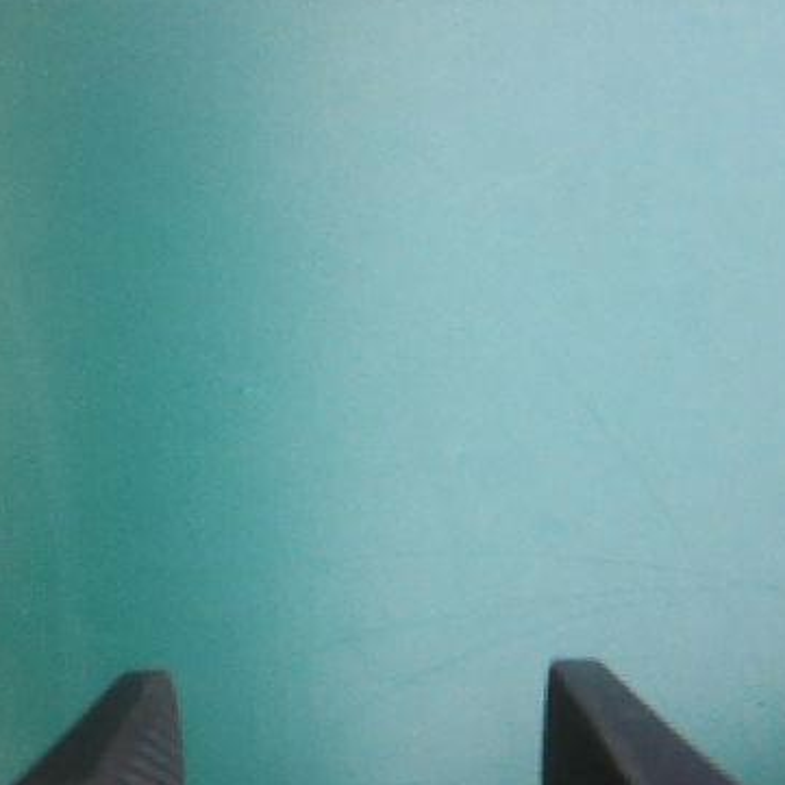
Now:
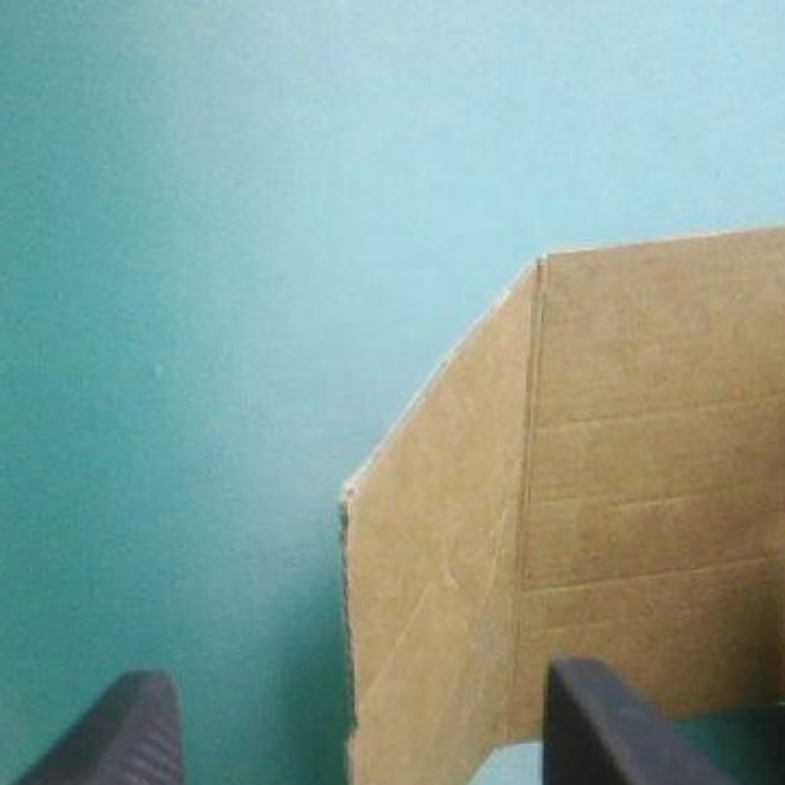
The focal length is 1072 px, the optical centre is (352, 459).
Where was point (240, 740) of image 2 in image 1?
[293, 718]
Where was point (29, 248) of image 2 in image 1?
[144, 269]
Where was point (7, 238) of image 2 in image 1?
[126, 258]
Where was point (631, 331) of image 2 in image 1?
moved
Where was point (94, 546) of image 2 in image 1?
[178, 533]
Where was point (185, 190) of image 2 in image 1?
[285, 226]
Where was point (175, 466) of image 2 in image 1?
[255, 468]
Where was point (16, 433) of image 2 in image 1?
[118, 428]
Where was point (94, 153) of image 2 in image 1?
[207, 189]
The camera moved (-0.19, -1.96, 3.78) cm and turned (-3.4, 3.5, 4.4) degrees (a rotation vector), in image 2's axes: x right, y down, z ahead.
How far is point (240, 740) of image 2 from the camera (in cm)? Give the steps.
In image 1: (293, 718)
Lens distortion: small
Without the rotation = (293, 718) rotated by (3.4, -3.5, -4.4) degrees = (246, 659)
Disparity in y = 659 - 740 = -81 px
Pixels from centre = 659 - 459 = 200 px
Depth = (focal length · move down - pixels from centre · move ahead) / disparity = (1072 · (-1.96) - 200 · 3.78) / (-81) = (-2101.12 - 756) / (-81) = -2857.12 / (-81) = 35.3 cm
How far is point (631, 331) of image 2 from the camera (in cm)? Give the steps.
In image 1: it moved, so can't triangulate
Depth ≈ 26.1 cm
